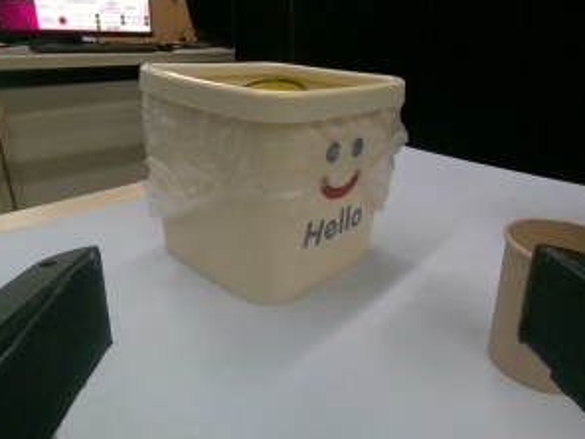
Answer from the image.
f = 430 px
(1) From the bin located at (277,137), is the tan paper cup down or up in the frame?
(a) down
(b) up
Solution: a
(2) Along the horizontal axis of the image, is the bin located at (277,137) left or right of the tan paper cup?
(a) left
(b) right
Solution: a
